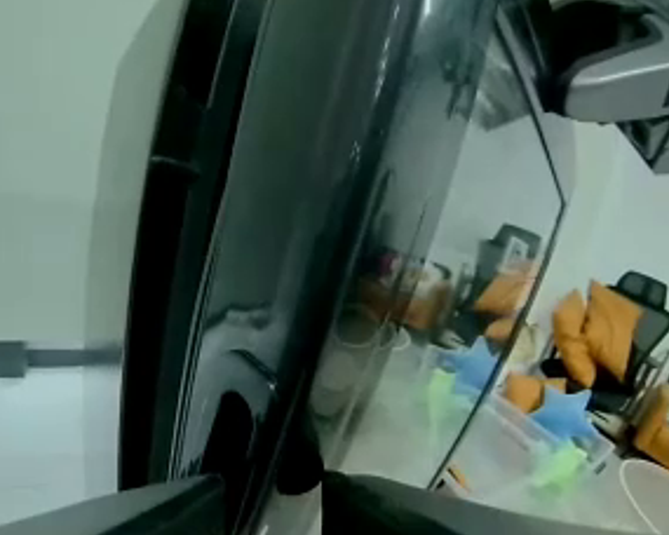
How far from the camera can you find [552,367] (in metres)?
1.93

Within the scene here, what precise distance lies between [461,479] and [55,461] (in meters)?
1.15

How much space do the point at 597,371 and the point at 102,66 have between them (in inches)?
101.09

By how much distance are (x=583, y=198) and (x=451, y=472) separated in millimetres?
1872

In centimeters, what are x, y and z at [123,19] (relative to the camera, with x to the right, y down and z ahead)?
(-37.0, -47.6, 52.3)

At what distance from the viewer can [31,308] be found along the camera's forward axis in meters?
0.60

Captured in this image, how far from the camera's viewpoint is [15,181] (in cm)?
50.1

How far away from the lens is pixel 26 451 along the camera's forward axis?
1.642 ft

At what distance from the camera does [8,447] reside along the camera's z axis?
18.95 inches

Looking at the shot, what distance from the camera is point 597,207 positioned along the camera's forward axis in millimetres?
1986

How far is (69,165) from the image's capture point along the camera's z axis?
559mm

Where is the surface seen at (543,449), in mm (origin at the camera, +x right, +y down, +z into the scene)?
(1025, 834, 1495)

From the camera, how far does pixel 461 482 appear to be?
1.02m

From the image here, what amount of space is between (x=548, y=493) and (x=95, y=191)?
6.881 ft

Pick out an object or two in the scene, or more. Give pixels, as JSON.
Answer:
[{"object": "door", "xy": [376, 167]}]
